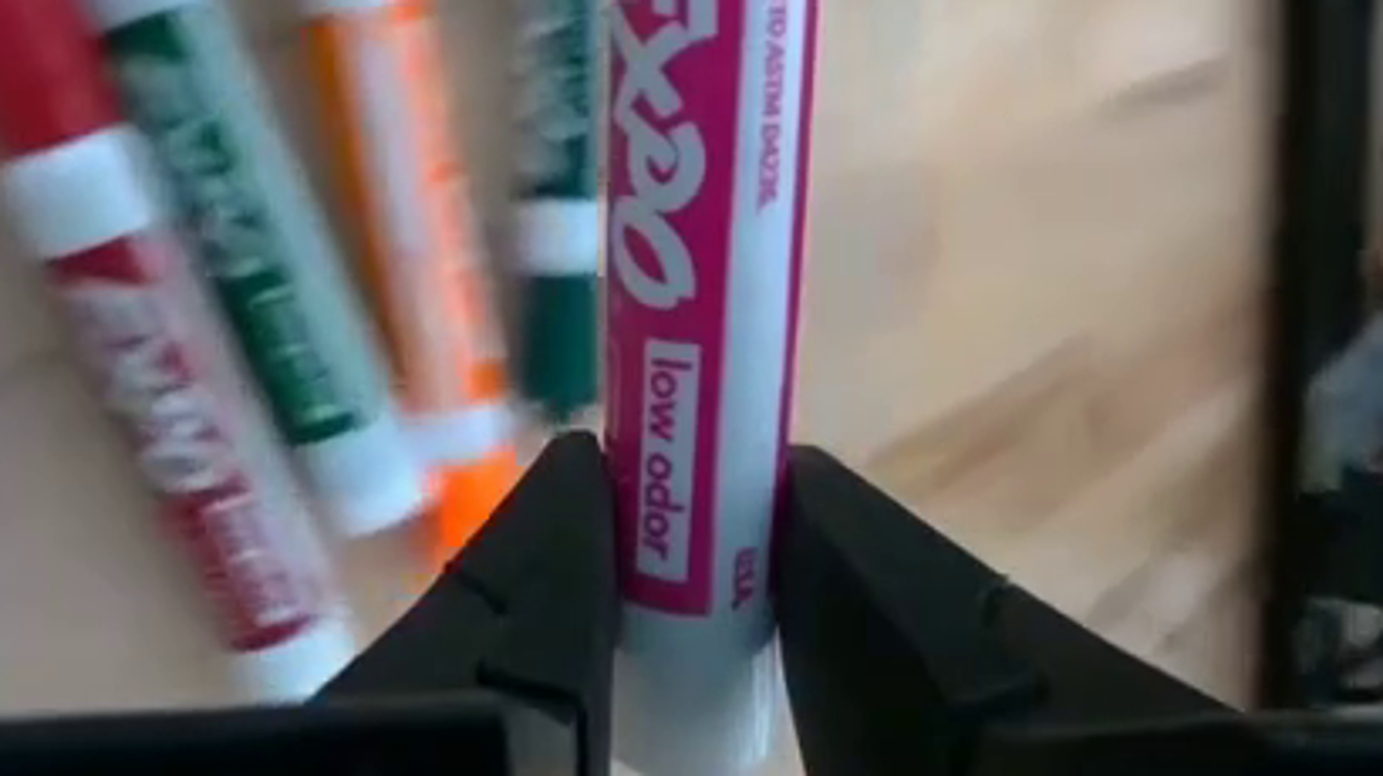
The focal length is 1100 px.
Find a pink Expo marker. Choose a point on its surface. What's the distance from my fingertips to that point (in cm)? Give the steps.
Where the fingertips would meet: at (708, 490), depth ~ 11.0 cm
Pink Expo marker: at (699, 190), depth ~ 8.3 cm
Forward = object depth - fingertip depth = 8.3 - 11.0 = -2.7 cm
Right of the fingertips ~ -0.3 cm
Down from the fingertips ~ -2.7 cm
Straight-line distance = sqrt(forward**2 + right**2 + down**2) = sqrt((-2.7)**2 + (-0.3)**2 + (-2.7)**2) = 3.8 cm
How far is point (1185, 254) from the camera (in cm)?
41.3
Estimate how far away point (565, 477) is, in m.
0.096
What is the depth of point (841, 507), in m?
0.089
